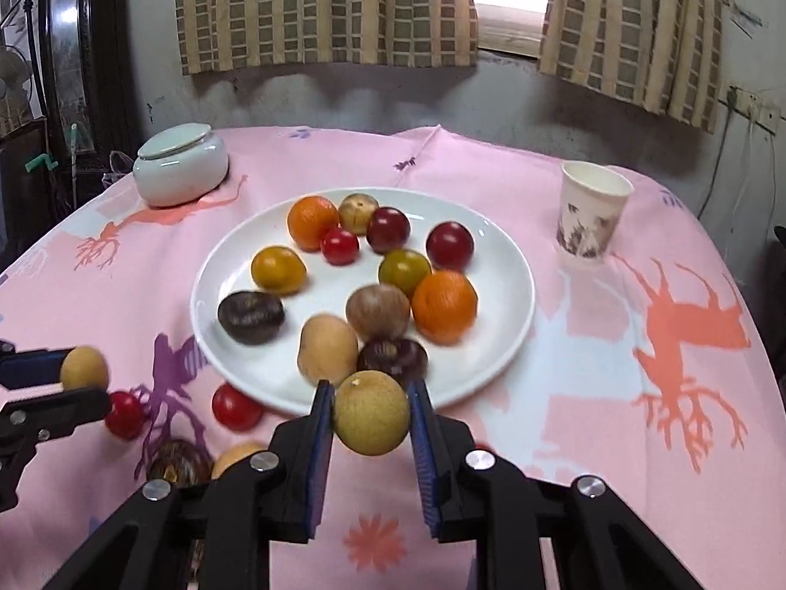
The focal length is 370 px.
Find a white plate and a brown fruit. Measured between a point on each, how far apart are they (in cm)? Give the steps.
White plate: at (263, 373), depth ~ 22.7 cm
Brown fruit: at (376, 310), depth ~ 22.3 cm
Offset across the image ~ 8.3 cm
Depth offset = 22.7 - 22.3 = 0.4 cm
Distance = sqrt(offset across the image**2 + depth offset**2) = sqrt(8.3**2 + 0.4**2) = 8.3 cm
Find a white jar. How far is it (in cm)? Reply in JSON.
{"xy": [183, 161], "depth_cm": 39.5}
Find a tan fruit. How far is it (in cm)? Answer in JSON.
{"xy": [370, 413], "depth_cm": 10.4}
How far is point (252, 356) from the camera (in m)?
0.238
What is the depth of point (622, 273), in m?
0.292
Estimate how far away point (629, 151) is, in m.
0.751
